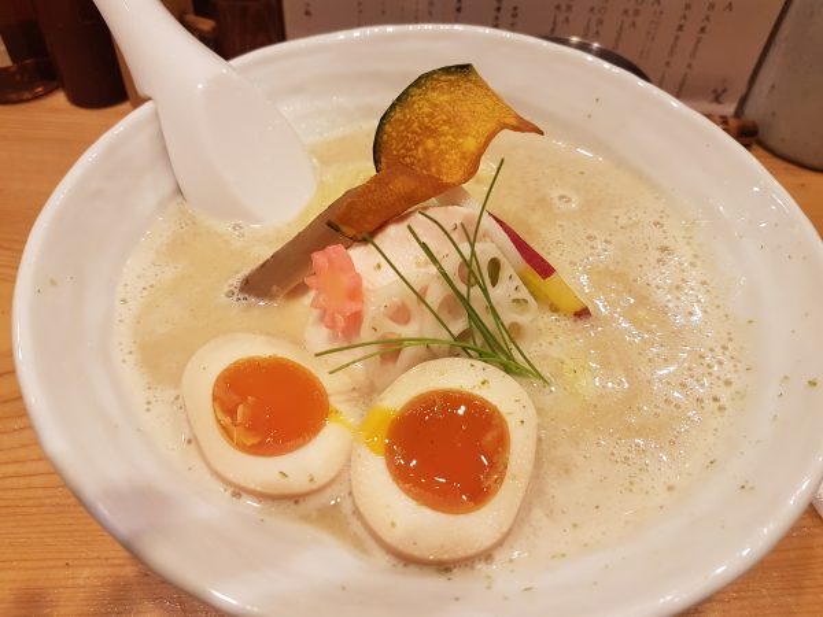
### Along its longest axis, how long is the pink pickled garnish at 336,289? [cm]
approximately 2.5 centimetres

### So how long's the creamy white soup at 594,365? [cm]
approximately 17.8 centimetres

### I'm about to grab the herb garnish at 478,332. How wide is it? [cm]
approximately 4.7 centimetres

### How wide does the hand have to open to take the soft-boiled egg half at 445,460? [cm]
approximately 4.4 centimetres

